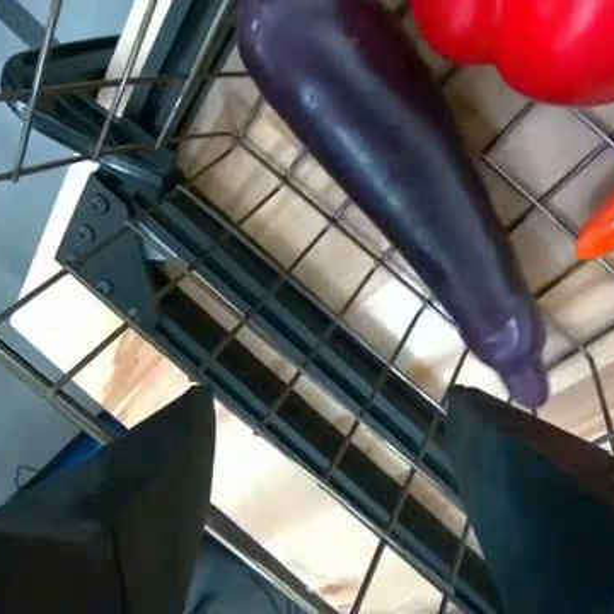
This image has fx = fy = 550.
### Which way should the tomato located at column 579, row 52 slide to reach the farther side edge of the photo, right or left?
left

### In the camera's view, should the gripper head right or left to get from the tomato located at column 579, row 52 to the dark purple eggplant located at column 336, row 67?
left

